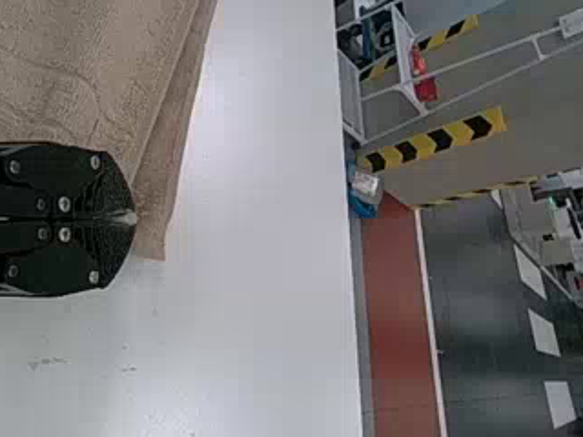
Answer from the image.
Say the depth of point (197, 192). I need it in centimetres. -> Roughly 31.5 centimetres.
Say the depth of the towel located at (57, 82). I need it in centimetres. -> Roughly 23.6 centimetres.
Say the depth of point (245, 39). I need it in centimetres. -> Roughly 42.3 centimetres.
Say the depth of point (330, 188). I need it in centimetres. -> Roughly 47.8 centimetres.
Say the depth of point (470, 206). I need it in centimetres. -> Roughly 454.7 centimetres.
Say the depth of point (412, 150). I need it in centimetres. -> Roughly 223.9 centimetres.
